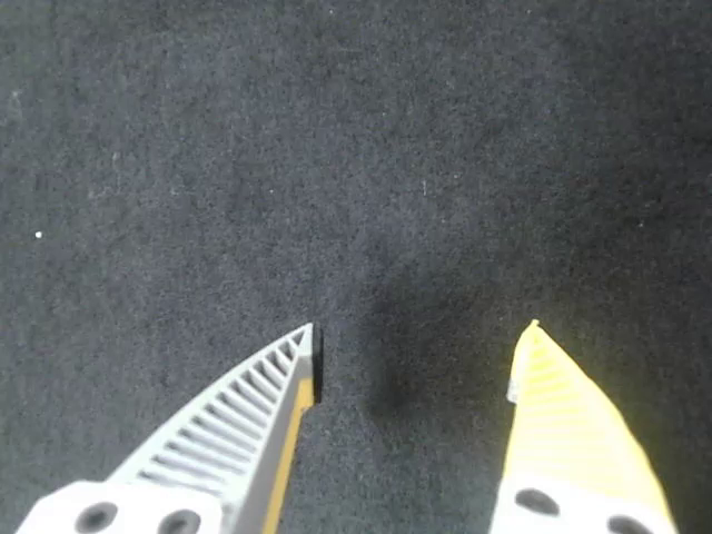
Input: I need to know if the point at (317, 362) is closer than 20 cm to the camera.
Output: yes
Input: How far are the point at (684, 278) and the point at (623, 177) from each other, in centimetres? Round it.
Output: Looks like 3 cm.
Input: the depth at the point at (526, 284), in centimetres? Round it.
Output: It's roughly 14 cm from the lens.
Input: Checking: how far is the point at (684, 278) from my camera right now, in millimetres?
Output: About 133 mm from the camera.
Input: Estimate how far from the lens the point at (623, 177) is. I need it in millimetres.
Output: Its depth is about 138 mm.
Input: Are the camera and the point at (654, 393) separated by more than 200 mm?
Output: no
